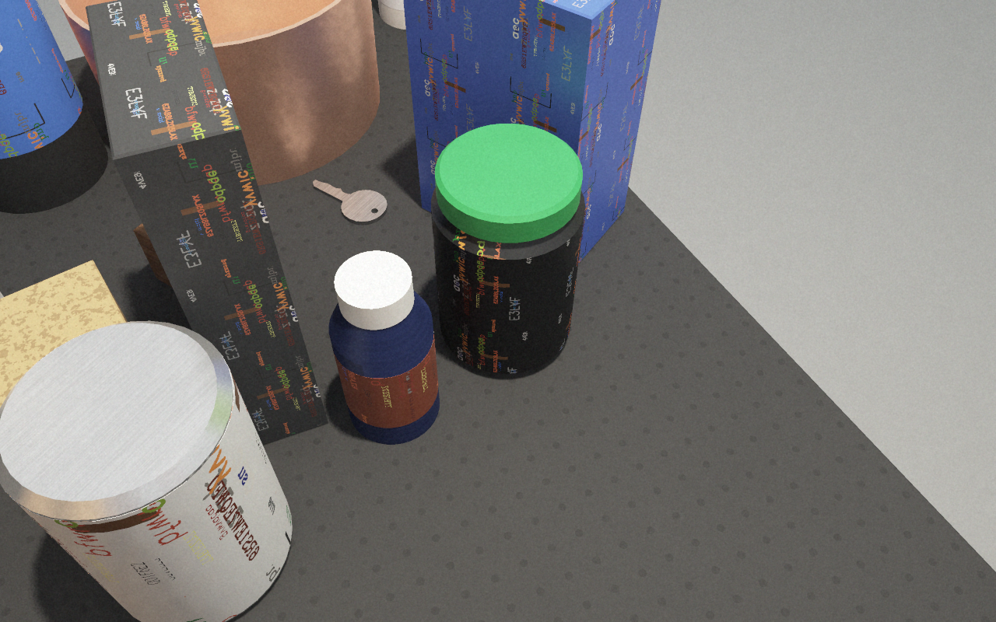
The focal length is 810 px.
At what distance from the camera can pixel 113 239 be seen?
0.453 meters

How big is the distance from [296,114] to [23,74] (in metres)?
0.136

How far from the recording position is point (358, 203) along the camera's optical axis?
1.538ft

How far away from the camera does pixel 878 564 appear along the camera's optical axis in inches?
13.35

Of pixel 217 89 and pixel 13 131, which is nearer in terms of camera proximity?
pixel 217 89

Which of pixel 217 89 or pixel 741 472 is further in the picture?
pixel 741 472

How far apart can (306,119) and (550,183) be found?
0.642 feet

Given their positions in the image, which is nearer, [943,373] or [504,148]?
[504,148]

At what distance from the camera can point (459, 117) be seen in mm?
399

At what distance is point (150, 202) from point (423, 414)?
0.157 meters

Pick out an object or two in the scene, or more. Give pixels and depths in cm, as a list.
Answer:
- key (356, 204): 46.8 cm
- jar (506, 245): 32.7 cm

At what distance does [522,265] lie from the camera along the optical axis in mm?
331

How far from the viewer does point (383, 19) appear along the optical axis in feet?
1.945

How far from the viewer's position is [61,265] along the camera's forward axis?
441 mm

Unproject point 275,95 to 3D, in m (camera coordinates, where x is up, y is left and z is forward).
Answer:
(0.117, 0.120, 0.439)

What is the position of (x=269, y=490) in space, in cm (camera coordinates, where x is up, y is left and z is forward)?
(-6.8, 8.6, 30.6)

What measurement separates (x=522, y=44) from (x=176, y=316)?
0.735 ft

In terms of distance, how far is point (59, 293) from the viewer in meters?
0.369
